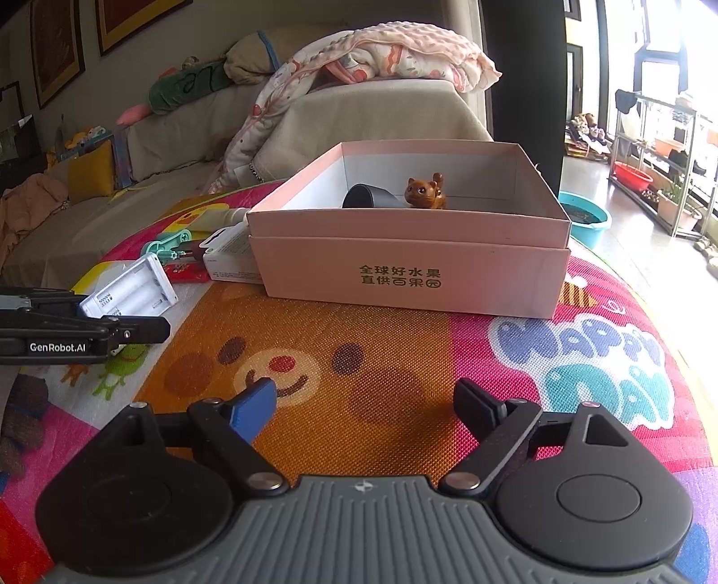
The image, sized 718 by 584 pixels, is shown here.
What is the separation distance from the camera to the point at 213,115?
0.98 metres

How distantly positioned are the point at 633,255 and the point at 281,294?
157.1 centimetres

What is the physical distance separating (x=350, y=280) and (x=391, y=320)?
0.04 meters

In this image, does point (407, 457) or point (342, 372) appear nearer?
point (407, 457)

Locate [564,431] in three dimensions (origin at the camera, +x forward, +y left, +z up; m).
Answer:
(0.079, -0.058, -0.037)

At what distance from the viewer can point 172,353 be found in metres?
0.20

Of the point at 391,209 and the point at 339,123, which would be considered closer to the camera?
the point at 391,209

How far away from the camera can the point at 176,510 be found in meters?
0.04

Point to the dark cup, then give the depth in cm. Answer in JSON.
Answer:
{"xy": [363, 196], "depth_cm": 24.9}

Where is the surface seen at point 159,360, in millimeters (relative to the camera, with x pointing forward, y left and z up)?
(195, 138, -39)

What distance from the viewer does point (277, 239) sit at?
200 mm

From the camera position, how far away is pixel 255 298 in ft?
0.78

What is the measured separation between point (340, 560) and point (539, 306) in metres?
0.18

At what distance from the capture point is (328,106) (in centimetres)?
40.8

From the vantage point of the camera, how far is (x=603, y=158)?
2211 mm

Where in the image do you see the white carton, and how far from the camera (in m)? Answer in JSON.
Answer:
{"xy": [226, 258], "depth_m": 0.245}

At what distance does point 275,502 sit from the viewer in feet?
0.16

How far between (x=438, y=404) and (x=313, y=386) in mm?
65

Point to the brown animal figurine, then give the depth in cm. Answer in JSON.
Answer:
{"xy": [425, 193], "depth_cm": 28.5}

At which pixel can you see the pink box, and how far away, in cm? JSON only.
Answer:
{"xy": [410, 265], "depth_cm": 18.7}

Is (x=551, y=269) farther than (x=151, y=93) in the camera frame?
No
